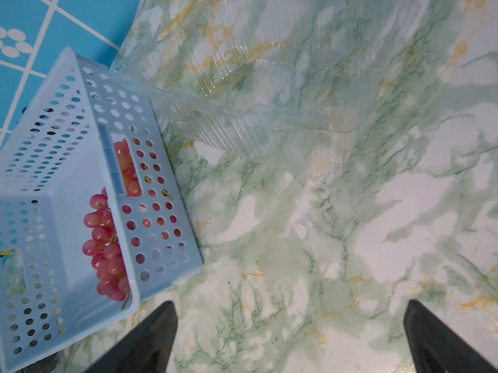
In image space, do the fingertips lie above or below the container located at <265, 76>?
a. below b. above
a. below
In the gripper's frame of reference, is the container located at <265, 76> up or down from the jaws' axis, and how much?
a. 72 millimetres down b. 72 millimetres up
b. 72 millimetres up
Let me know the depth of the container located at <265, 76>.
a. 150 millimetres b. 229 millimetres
b. 229 millimetres
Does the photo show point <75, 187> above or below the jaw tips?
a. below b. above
b. above
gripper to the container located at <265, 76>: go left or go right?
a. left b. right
a. left
